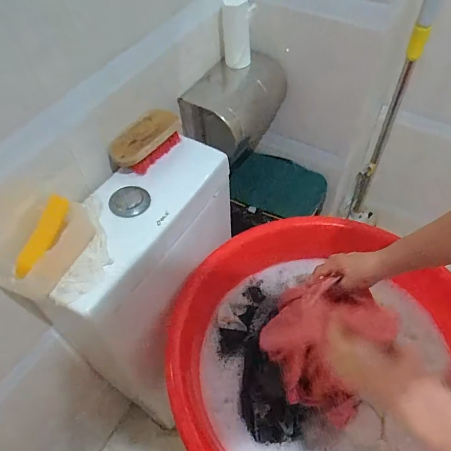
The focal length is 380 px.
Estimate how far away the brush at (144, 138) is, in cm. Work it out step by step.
Opposite edges: (113, 171), (174, 114)
Actual size parallel to the image plane ≈ 13.0 cm
Size in pixels = √((174 − 113)² + (171 − 114)²) = 83 px
Depth = focal length × actual size ÷ size in pixels = 380 × 13.0 ÷ 83 = 59.5 cm
